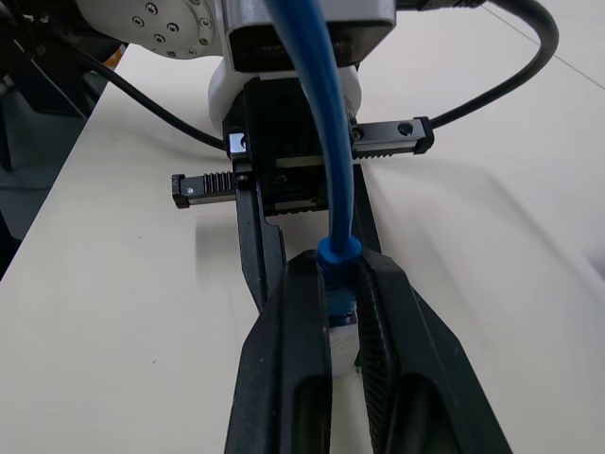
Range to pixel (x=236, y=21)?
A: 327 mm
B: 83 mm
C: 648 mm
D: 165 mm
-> B
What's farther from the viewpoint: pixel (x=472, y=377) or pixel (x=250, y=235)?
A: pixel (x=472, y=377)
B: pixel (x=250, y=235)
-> B
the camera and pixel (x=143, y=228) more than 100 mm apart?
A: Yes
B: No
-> A
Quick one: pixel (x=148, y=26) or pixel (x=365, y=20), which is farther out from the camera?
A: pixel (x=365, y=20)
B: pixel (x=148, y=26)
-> B
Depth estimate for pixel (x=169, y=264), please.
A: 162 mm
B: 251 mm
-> A
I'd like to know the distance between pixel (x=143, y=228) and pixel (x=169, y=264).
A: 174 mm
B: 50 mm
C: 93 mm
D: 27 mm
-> D
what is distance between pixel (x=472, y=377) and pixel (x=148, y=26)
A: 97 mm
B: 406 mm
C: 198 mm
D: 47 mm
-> C
